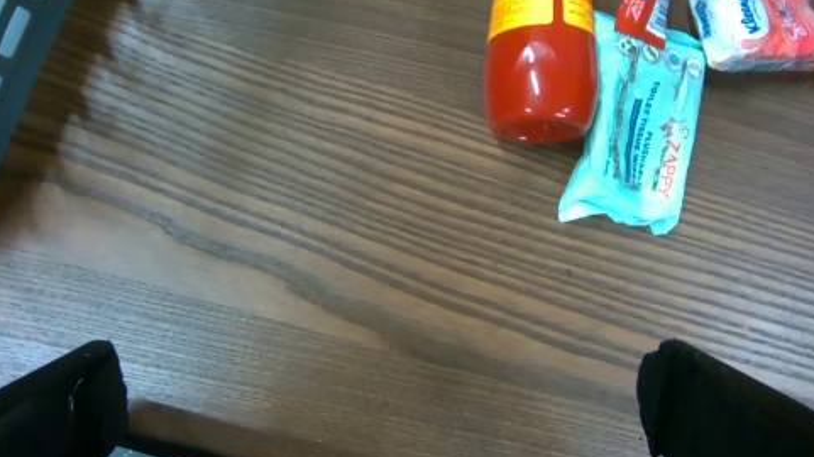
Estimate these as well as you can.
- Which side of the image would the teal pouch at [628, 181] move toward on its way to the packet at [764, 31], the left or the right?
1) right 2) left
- 1) right
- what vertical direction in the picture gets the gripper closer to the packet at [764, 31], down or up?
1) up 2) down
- 1) up
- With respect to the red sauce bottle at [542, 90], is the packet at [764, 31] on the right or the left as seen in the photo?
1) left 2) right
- 2) right
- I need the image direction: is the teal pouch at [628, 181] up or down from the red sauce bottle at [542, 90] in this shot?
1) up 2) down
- 2) down
